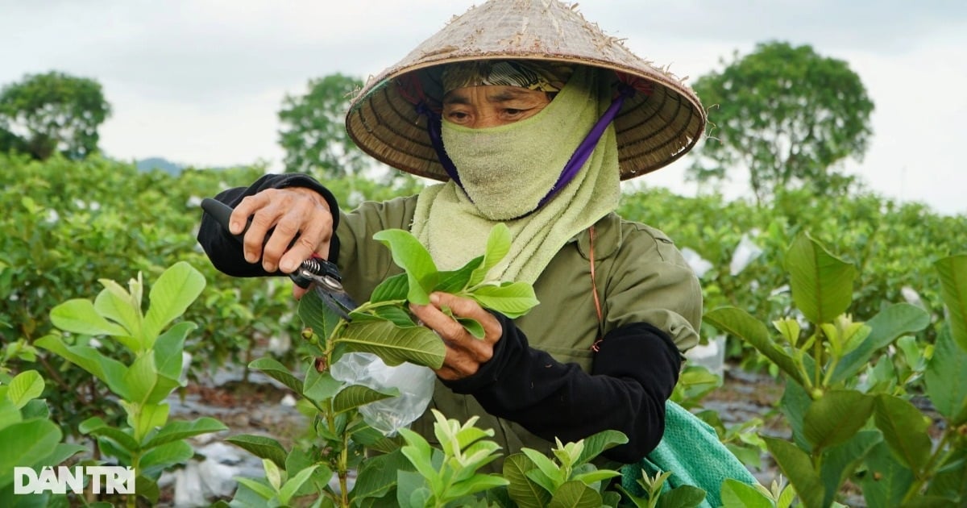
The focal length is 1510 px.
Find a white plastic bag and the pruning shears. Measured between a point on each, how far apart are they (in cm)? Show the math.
White plastic bag: at (388, 378), depth ≈ 161.9 cm
Pruning shears: at (304, 271), depth ≈ 154.1 cm
Gap in the image plane ≈ 14.1 cm
Depth gap = 161.9 - 154.1 = 7.8 cm
Straight-line distance = sqrt(gap in the image plane^2 + depth gap^2) = sqrt(14.1^2 + 7.8^2) = 16.1 cm
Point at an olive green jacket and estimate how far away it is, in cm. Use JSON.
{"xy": [560, 295], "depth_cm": 183.4}
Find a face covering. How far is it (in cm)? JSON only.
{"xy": [521, 184], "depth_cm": 185.0}
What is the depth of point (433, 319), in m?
1.368
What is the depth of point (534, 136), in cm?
184.3
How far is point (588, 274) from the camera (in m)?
1.844
